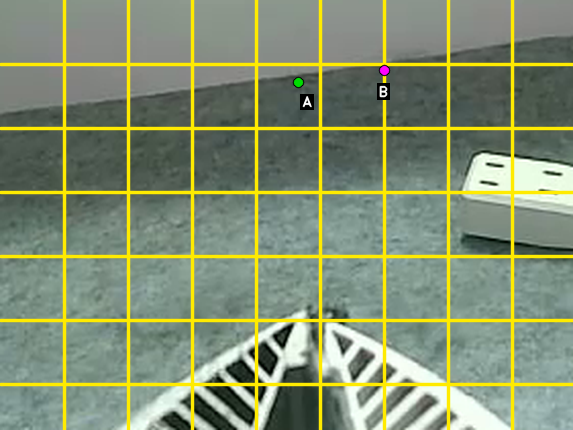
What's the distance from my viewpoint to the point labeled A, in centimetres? 46.7
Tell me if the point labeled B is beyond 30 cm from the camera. Yes
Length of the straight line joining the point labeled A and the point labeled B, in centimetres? 4.4
